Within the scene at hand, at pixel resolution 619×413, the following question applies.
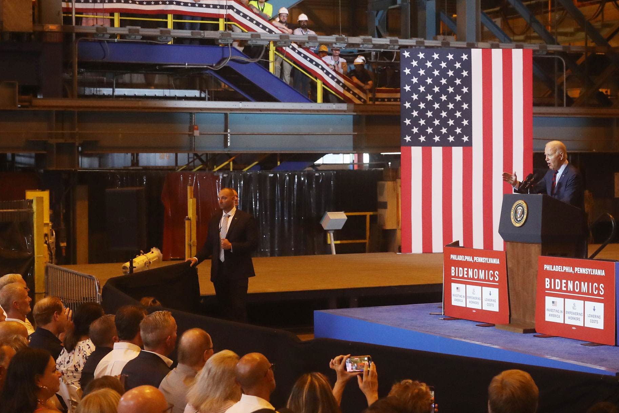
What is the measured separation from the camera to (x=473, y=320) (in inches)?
394

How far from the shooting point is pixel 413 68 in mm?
16083

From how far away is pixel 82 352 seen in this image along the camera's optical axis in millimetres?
7244

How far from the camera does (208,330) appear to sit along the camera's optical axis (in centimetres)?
801

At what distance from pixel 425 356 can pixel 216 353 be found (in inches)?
58.4

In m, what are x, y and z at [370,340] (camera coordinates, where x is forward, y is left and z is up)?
(10.44, -0.68, -1.50)

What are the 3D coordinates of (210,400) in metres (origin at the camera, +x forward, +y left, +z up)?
(5.44, 0.57, -1.13)

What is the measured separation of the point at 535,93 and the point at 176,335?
2426cm

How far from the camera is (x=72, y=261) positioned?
19275 millimetres

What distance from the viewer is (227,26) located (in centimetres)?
2098

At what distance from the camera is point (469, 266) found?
32.5 ft

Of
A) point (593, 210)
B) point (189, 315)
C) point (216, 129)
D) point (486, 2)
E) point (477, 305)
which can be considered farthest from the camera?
point (486, 2)

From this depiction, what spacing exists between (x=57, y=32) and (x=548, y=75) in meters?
15.2

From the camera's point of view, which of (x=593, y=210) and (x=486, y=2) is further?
(x=486, y=2)

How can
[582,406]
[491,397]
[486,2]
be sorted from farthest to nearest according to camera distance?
[486,2] → [582,406] → [491,397]

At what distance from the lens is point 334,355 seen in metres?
6.67

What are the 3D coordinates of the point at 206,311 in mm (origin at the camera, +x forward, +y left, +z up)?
(12632, 1391, -1423)

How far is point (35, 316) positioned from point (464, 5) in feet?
53.4

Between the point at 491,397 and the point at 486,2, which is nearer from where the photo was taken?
the point at 491,397

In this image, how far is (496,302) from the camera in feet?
31.4

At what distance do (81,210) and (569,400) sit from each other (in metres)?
15.1

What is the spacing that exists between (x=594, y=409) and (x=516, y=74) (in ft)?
39.3

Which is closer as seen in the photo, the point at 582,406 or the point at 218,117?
the point at 582,406
